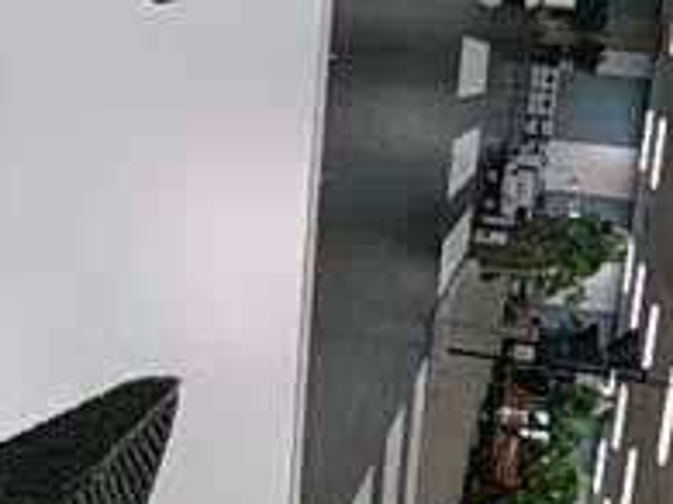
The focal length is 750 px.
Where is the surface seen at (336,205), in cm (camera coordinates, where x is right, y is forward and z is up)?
(1.5, 373.6, 23.3)

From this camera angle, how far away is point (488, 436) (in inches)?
444.76

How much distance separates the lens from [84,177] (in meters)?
0.341

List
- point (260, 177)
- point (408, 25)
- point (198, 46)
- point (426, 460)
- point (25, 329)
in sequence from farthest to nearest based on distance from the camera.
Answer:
point (426, 460)
point (408, 25)
point (260, 177)
point (198, 46)
point (25, 329)

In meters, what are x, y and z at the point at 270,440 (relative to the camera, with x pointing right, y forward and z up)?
(-0.046, 0.601, -0.142)

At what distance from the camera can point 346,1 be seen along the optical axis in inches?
134.03

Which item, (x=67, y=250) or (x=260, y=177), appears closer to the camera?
(x=67, y=250)

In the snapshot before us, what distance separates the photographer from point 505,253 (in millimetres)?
8975

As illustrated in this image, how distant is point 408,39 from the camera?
465.3 cm

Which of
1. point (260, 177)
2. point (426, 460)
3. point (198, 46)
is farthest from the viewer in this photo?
point (426, 460)

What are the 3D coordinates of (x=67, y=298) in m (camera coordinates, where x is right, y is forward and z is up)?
(-0.111, 0.346, -0.019)

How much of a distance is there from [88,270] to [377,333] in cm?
461.9

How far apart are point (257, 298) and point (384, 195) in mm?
4157

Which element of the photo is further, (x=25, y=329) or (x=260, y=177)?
(x=260, y=177)

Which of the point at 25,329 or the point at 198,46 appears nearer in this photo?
the point at 25,329

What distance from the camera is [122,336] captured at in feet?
1.281

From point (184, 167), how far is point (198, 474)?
19.8 cm

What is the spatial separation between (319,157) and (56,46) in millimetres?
3053

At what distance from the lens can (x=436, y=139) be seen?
5.934 meters

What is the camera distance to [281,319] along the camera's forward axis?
1.881 ft

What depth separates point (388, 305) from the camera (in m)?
5.120

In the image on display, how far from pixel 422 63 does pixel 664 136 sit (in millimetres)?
4836

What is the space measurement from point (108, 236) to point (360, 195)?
12.494 feet
